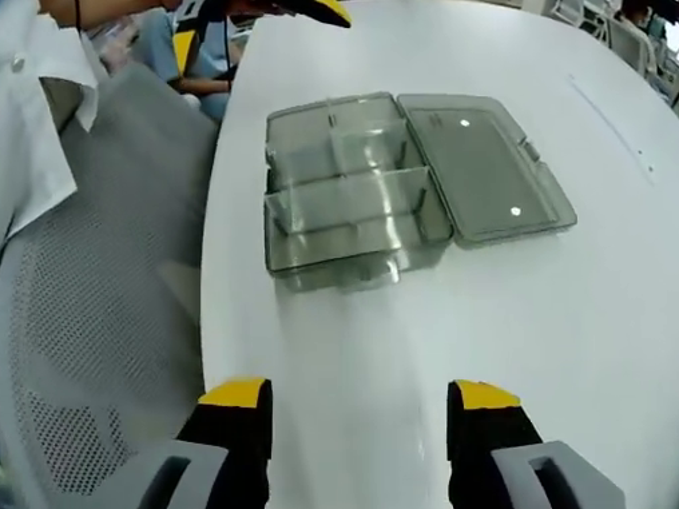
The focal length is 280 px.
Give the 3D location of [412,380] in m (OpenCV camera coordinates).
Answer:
(0.047, 0.082, 0.167)

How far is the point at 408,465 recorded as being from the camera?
0.142 metres

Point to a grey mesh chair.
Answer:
[79, 331]

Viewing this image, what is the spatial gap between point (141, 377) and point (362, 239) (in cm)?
20.0

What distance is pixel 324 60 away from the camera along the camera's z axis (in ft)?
1.177

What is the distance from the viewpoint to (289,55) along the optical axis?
1.269 ft

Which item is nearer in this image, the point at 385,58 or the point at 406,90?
the point at 406,90

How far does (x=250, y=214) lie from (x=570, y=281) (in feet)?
0.927

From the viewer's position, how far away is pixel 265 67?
376 millimetres

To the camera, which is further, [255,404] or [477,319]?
[477,319]

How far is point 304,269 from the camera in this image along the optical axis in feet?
0.530

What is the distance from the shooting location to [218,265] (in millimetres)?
224

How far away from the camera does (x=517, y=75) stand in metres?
0.308

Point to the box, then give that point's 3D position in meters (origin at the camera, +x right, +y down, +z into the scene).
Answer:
(346, 206), at (0.005, -0.035, 0.206)

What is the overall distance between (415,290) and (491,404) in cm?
12.1

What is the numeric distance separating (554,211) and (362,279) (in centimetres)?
16.6

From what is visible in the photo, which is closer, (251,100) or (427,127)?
(427,127)

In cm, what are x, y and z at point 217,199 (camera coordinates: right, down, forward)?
(-12.1, -5.4, 25.6)

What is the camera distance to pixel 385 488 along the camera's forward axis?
13.6 cm
